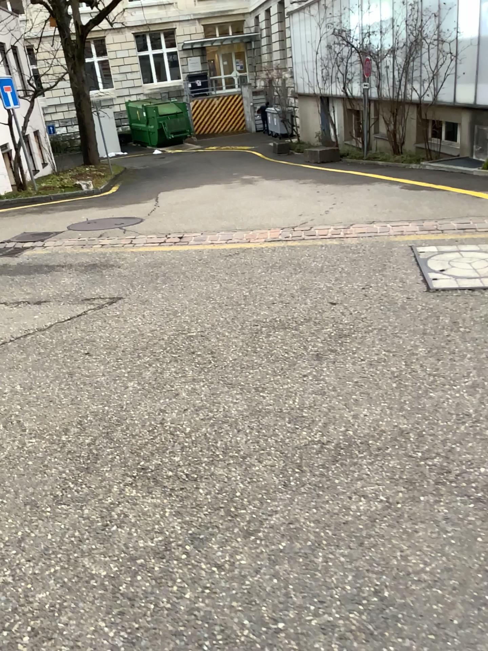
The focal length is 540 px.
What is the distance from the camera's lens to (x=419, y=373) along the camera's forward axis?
2869mm

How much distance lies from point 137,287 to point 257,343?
156 centimetres

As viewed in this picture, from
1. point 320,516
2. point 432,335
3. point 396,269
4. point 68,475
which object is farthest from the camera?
point 396,269

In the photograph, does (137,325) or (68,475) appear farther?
(137,325)

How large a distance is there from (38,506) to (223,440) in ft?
2.70

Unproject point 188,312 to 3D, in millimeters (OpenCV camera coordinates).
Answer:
(-399, -41, 3910)

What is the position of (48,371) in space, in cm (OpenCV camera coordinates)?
(-117, 32, 323)

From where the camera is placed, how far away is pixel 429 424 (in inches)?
96.9

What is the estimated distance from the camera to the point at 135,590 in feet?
5.78

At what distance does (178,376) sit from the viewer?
305cm

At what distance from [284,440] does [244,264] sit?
2633 millimetres

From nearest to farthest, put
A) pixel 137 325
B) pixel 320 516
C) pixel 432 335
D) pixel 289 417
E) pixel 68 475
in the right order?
pixel 320 516 < pixel 68 475 < pixel 289 417 < pixel 432 335 < pixel 137 325

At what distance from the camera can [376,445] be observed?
2.36 m

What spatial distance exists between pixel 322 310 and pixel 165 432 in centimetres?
163

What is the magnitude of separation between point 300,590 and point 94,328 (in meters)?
2.54

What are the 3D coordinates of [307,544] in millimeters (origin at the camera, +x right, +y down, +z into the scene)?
(225, 786, 1871)

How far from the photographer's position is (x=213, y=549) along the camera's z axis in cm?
189

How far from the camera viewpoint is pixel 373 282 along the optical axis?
4188mm

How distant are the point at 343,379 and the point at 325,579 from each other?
1.29 m

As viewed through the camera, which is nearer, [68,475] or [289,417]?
[68,475]

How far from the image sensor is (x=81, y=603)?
1735 millimetres

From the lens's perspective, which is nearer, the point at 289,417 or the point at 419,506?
the point at 419,506

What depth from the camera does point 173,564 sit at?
184cm
